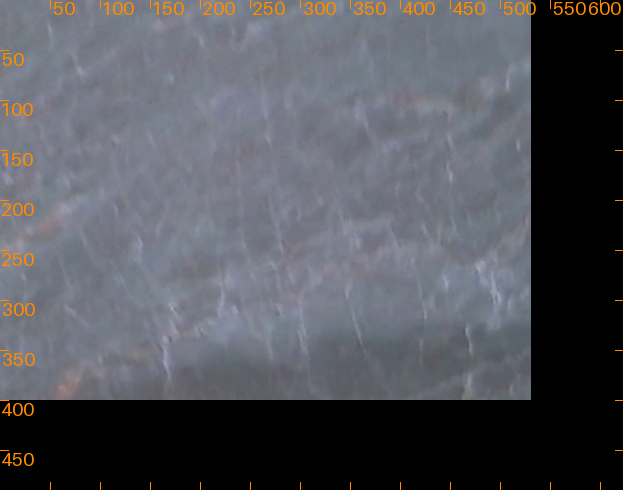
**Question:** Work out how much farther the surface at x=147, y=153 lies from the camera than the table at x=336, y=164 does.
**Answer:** The surface at x=147, y=153 sits 2.3 inches further back.

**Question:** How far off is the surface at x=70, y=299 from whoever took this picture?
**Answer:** Approximately 15.0 inches.

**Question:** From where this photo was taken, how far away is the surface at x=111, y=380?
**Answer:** Roughly 13.6 inches from the viewpoint.

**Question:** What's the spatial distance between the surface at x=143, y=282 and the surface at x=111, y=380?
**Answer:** Roughly 2.0 inches.

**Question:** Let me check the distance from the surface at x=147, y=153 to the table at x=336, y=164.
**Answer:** 4.4 inches

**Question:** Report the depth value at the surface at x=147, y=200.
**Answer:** Maybe 15.1 inches.

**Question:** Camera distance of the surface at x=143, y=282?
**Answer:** The surface at x=143, y=282 sits about 14.3 inches away.

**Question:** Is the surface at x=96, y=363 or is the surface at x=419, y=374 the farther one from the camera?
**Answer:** I think the surface at x=96, y=363.

